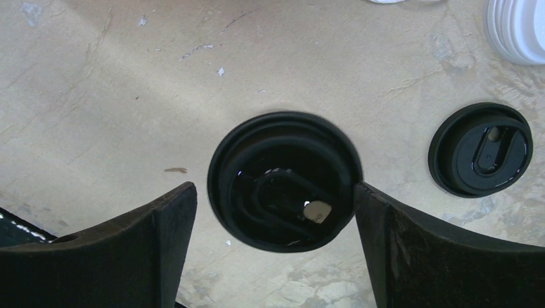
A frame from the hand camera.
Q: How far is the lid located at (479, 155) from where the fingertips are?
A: approx. 0.199 m
